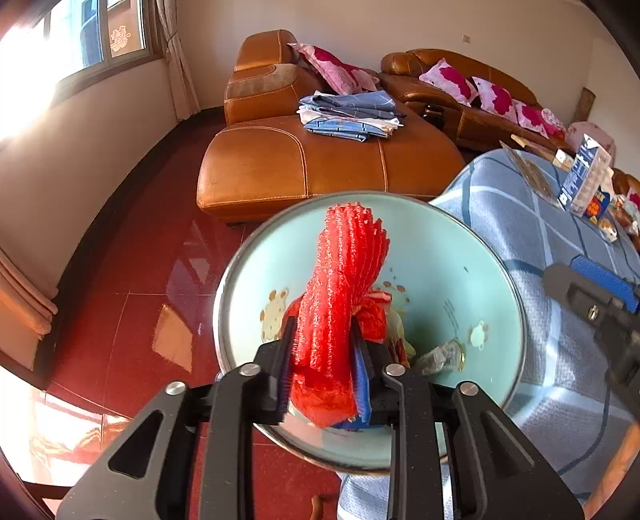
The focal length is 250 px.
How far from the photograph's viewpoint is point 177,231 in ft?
3.387

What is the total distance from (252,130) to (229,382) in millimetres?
936

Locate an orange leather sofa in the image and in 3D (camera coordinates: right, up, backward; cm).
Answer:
[320,160], at (0.0, 32.0, -72.9)

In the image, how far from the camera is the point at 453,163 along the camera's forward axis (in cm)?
74.7

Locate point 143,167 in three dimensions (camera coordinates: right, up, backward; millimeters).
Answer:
(-1322, 718, -1396)

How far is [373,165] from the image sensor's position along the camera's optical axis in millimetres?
728

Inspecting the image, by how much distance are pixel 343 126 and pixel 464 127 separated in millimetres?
1335

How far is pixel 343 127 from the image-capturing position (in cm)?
74.5

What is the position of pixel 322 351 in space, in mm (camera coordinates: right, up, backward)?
(1, -33, -89)

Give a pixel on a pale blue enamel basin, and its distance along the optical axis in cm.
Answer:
(472, 260), 19.2 cm

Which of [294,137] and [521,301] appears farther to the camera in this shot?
[294,137]

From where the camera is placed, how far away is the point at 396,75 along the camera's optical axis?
1622 mm

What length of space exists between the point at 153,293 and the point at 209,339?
0.342 meters

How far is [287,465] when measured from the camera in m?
0.491

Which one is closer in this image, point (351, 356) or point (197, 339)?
point (351, 356)

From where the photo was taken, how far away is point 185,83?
1590mm

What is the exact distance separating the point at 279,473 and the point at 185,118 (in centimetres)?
267.4

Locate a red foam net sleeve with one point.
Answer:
(340, 296)

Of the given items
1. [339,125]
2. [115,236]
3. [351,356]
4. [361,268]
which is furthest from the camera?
[115,236]

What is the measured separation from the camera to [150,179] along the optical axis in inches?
54.24
